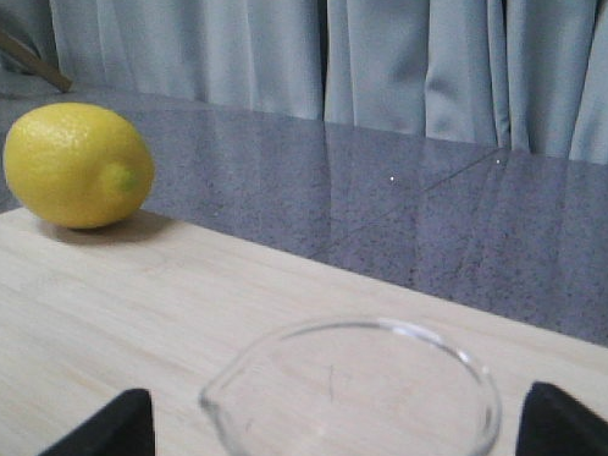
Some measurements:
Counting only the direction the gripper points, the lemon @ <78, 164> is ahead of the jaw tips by 186 millimetres.
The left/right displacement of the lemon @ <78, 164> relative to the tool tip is 124 millimetres left.
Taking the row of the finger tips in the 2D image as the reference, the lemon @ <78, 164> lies above it.
